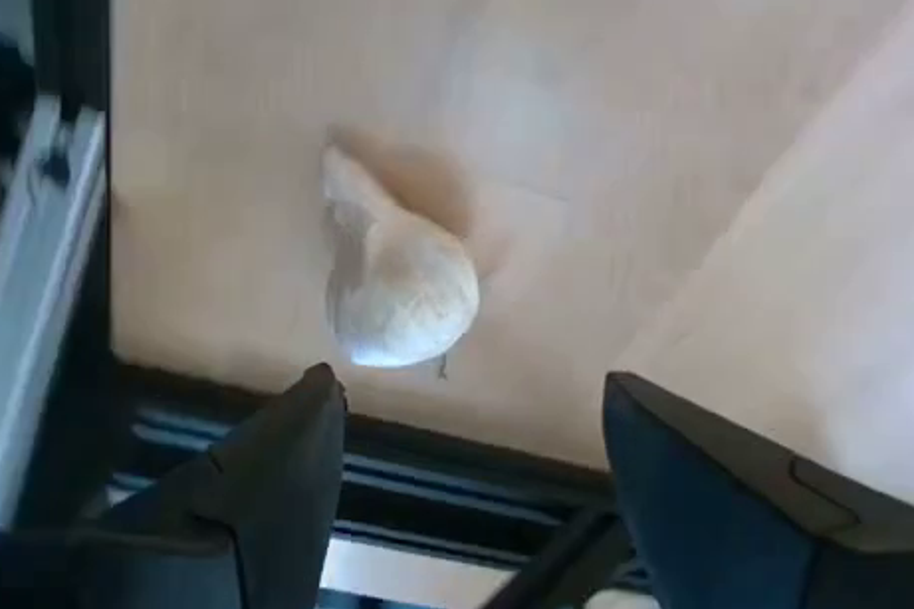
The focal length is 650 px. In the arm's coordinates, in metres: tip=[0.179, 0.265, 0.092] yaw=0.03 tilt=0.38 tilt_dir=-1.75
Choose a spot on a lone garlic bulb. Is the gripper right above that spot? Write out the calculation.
Lone garlic bulb: at (399, 288)
Spot straight below the gripper: (485, 127)
Error right in the image: about -0.021 m
Error up in the image: about -0.032 m
Image right, in the arm's axes = (cos(yaw), sin(yaw)) = (cos(0.03), sin(0.03)) = (1.000, 0.030)
Image up, in the arm's axes = (-sin(yaw), cos(yaw)) = (-0.030, 1.000)
Move = error right * image right + error up * image up = -0.021 * (1.000, 0.030) + (-0.032) * (-0.030, 1.000) = (-0.020, -0.033) m
Goal = tip + move = (0.179, 0.265) + (-0.020, -0.033) = (0.159, 0.232) m
Length of the move = sqrt((-0.020)^2 + (-0.033)^2) = 0.039 m
Lined up (within 0.02 m)? 0.039 >= 0.02, so no
